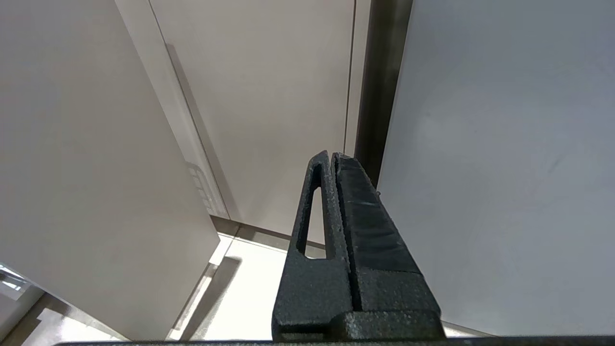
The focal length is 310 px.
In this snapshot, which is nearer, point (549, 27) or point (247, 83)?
point (549, 27)

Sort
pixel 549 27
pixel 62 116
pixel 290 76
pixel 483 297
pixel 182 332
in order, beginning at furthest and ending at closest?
pixel 182 332, pixel 483 297, pixel 290 76, pixel 62 116, pixel 549 27

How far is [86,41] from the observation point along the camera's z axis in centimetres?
38.1

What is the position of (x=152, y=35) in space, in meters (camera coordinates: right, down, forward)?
(-0.254, -0.225, 0.500)

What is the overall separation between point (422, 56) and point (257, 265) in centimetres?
73.6

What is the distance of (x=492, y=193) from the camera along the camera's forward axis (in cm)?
40.4

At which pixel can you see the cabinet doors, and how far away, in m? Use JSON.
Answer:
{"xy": [269, 95], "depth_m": 0.511}

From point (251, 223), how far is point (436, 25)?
26.87 inches

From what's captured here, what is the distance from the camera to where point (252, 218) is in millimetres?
822

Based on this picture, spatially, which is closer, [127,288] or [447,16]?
[447,16]

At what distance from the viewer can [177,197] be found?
625 mm

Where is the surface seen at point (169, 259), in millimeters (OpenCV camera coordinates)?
(-291, 180, 647)

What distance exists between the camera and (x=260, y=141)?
1.960 ft

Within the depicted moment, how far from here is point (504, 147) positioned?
1.153ft

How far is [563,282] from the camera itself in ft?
1.575

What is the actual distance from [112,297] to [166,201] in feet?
0.603

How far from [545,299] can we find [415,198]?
0.318 m

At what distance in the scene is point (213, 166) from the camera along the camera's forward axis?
28.10 inches
